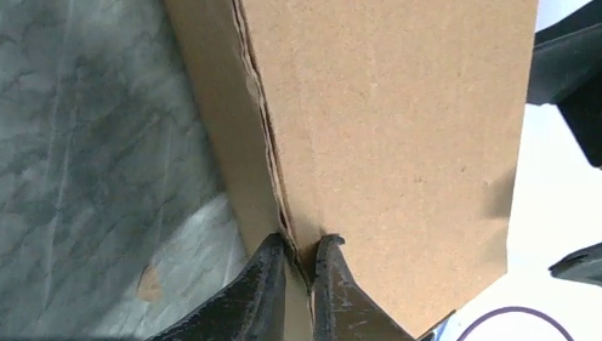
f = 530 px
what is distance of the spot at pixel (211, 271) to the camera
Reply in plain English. The spot at pixel (211, 271) is at a depth of 17.8 centimeters.
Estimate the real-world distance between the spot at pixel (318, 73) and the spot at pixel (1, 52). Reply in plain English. The estimated distance from the spot at pixel (1, 52) to the spot at pixel (318, 73) is 6.2 centimeters.
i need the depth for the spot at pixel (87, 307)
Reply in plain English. Relative to the camera, the spot at pixel (87, 307) sits at a depth of 13.3 centimeters.
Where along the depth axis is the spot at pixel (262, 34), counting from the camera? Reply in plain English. The spot at pixel (262, 34) has a depth from the camera of 10.0 centimeters.
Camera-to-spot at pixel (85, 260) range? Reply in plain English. In this image, the depth of the spot at pixel (85, 260) is roughly 13.0 centimeters.
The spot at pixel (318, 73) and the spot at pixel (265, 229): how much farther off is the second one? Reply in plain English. Depth-wise, the spot at pixel (265, 229) exceeds the spot at pixel (318, 73) by 3.7 centimeters.
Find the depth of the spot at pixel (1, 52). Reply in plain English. The estimated depth of the spot at pixel (1, 52) from the camera is 10.3 centimeters.
